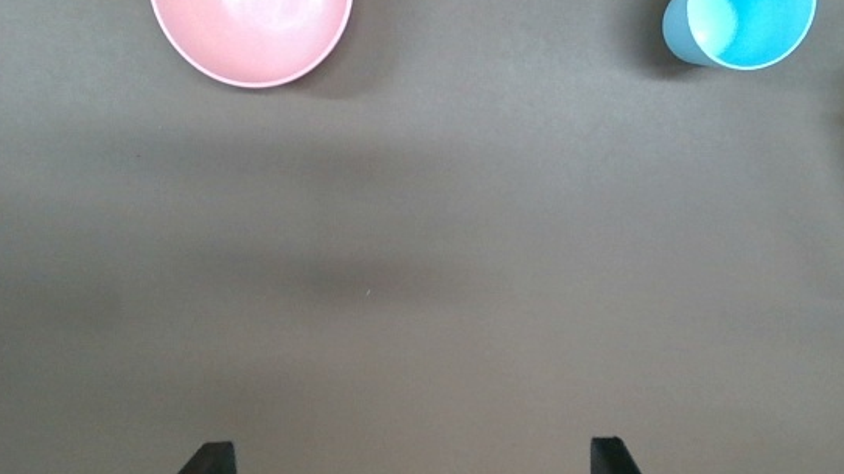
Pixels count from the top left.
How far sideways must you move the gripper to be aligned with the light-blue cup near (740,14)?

right 21.6 centimetres

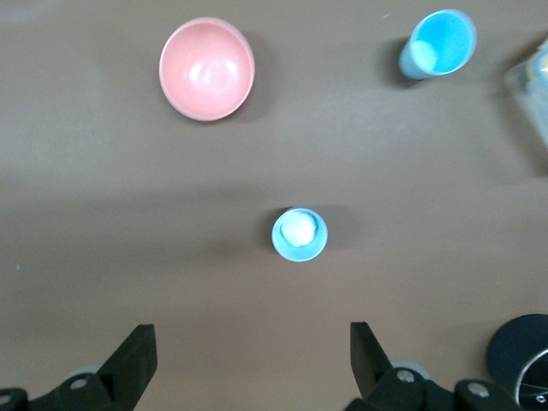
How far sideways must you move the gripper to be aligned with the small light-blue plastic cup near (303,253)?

right 5.7 centimetres

